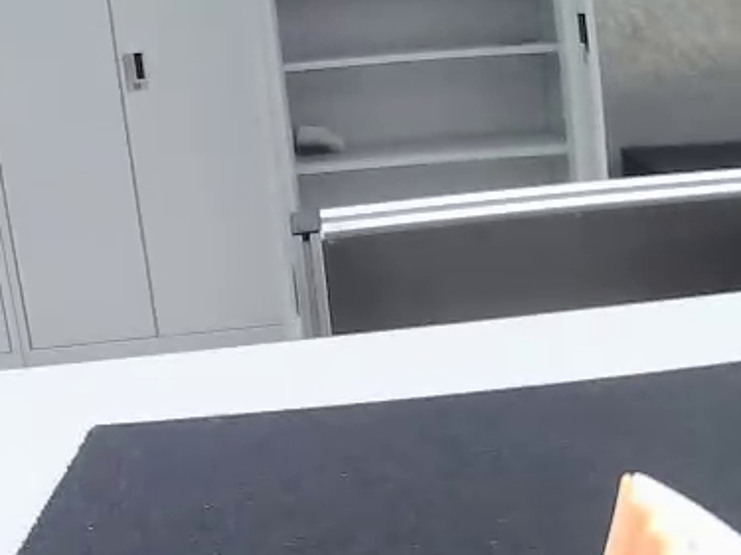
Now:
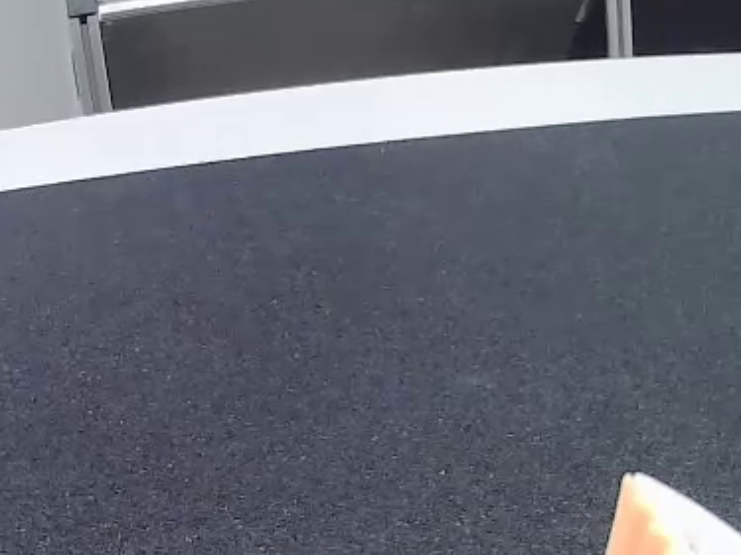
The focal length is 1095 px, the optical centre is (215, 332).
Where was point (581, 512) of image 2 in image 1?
out of view
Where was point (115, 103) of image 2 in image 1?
[334, 320]
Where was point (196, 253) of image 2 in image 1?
[420, 491]
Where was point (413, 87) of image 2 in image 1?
[623, 320]
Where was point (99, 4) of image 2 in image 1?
[322, 223]
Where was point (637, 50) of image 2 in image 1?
out of view
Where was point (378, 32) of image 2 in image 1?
[588, 257]
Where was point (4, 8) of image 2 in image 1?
[216, 208]
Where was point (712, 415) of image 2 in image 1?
out of view
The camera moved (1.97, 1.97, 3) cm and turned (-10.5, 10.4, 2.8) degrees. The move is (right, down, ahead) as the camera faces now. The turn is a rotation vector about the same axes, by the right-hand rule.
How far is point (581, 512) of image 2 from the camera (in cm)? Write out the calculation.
Same point in image 1: out of view, so can't triangulate
Depth by eye ≈ 42.5 cm
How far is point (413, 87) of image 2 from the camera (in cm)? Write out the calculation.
Same point in image 1: (623, 320)
Lens distortion: too large to triangulate
Depth by eye ≈ 104.5 cm
